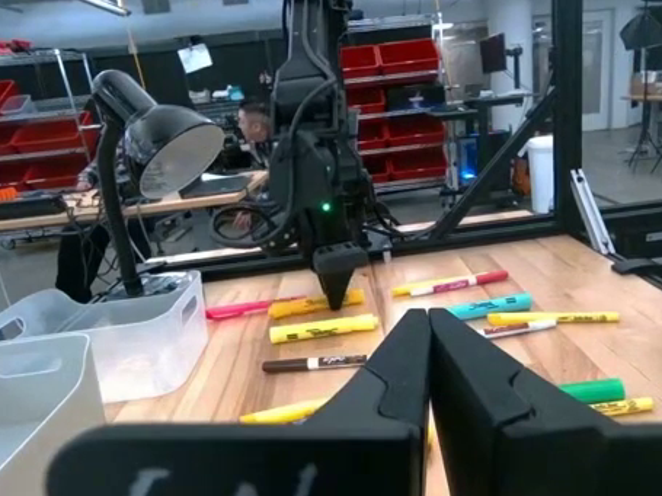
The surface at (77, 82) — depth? Approx. 473.3cm
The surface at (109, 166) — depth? Approx. 65.8cm
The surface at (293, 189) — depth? Approx. 48.1cm
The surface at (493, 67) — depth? Approx. 390.9cm
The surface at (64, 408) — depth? Approx. 38.3cm
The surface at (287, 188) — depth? Approx. 48.3cm
